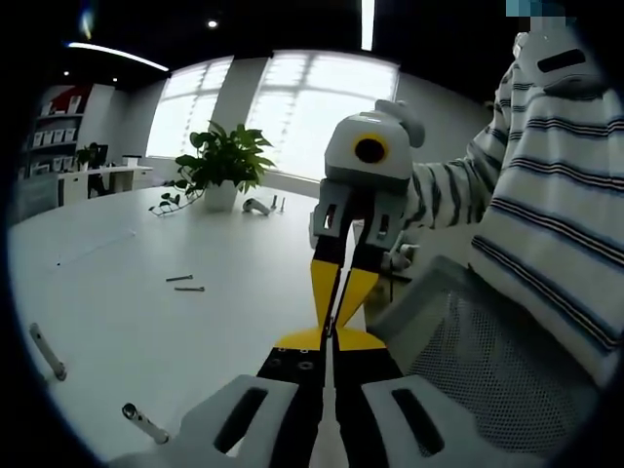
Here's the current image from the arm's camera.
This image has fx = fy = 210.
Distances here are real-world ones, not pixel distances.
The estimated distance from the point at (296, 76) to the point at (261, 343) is 289 cm.
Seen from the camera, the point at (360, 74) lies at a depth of 197 cm.
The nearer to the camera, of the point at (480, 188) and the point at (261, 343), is the point at (261, 343).
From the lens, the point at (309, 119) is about 219 cm away.
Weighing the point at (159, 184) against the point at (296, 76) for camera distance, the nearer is the point at (296, 76).
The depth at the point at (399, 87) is 192 cm.
